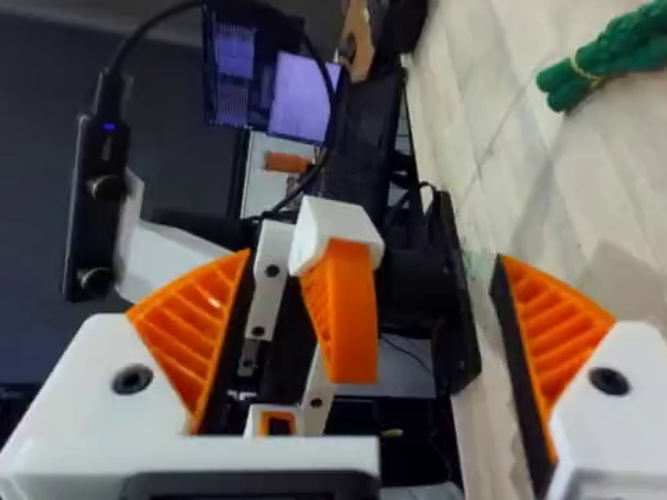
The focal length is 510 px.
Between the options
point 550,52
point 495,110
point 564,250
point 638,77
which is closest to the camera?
point 638,77

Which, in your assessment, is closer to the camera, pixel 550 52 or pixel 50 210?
pixel 550 52

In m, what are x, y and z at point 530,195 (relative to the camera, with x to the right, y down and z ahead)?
(0.145, -0.041, 0.367)

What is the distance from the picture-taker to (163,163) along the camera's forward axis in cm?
241.9

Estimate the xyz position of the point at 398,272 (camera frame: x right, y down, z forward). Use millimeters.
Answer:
(58, 20, 450)

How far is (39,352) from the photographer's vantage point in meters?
1.953

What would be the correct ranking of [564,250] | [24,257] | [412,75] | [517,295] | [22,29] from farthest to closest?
[22,29]
[24,257]
[412,75]
[564,250]
[517,295]

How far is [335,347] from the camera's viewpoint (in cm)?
19.9

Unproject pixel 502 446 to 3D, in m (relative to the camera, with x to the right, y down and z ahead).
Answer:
(0.126, 0.147, 0.375)

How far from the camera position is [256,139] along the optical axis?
8.274 ft

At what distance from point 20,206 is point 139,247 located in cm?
215.7

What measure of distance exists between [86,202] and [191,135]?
231.6 cm

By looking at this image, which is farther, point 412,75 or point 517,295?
point 412,75

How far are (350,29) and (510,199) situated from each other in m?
1.457

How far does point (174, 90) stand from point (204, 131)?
281 millimetres

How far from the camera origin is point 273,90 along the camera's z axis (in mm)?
1879

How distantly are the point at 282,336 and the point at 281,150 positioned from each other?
230.7 cm

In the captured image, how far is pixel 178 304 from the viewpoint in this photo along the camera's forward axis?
0.486 feet

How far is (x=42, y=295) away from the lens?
2035 mm

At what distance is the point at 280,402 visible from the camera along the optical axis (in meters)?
0.318

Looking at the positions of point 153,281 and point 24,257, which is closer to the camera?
point 153,281

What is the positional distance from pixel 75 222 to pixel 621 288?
0.320 meters

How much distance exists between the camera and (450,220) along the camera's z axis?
498 millimetres
